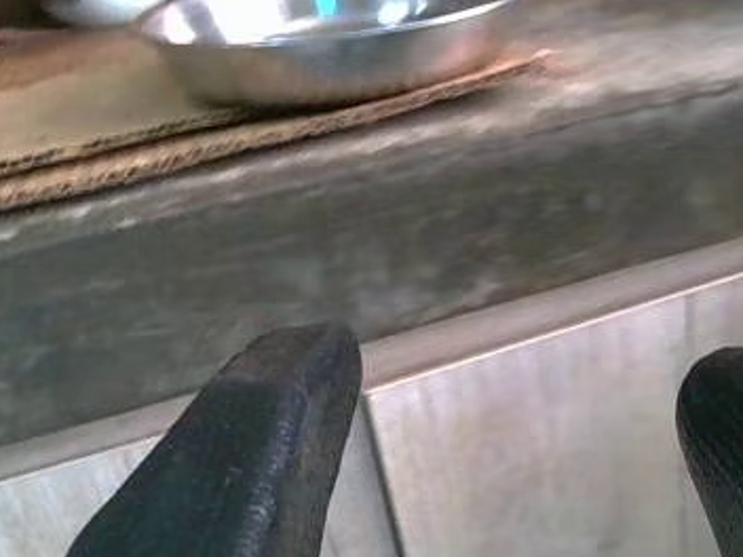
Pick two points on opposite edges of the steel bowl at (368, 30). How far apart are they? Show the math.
True span ~ 14.5 cm
Endpoints: (170, 59), (516, 9)
Span in pixels = sqrt((516 - 170)**2 + (59 - 9)**2) = 350 px
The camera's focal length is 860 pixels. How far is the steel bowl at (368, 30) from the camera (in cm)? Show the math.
Depth = focal length * true span / span in pixels = 860 * 14.5 / 350 = 35.6 cm
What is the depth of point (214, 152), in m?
0.332
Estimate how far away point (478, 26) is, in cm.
34.9
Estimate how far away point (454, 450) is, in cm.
38.8
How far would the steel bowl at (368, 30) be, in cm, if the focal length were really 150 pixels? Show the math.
Depth = focal length * true span / span in pixels = 150 * 14.5 / 350 = 6.2 cm
